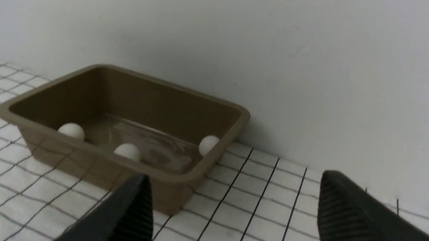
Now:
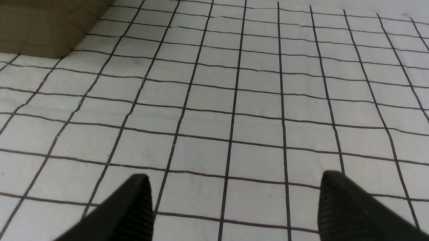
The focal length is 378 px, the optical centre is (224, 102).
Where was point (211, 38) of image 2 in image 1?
[297, 220]
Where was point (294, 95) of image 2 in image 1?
out of view
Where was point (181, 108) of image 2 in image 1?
out of view
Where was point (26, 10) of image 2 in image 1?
[157, 183]
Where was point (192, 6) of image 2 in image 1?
[285, 176]
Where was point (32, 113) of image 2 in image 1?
out of view
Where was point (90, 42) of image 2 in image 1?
[195, 203]
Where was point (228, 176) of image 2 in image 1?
out of view
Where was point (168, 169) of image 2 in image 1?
out of view
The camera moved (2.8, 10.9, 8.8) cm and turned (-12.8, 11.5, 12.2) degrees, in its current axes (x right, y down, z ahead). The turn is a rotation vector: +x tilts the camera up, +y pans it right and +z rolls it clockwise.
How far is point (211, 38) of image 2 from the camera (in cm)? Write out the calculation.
In image 1: (297, 220)
Lens distortion: small
With the camera's turn undone = (297, 220) rotated by (12.8, -11.5, -12.2) degrees = (232, 122)
Shift in y = 122 - 38 = 84 px
Pixels from centre = 122 - 102 = 20 px
Depth = (focal length · move down - pixels from centre · move ahead) / shift = (378 · 10.9 - 20 · 8.8) / 84 = (4120.2 - 176) / 84 = 3944.2 / 84 = 47.0 cm
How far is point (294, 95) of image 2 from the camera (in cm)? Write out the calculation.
In image 1: out of view, so can't triangulate
Depth by eye ≈ 39.3 cm
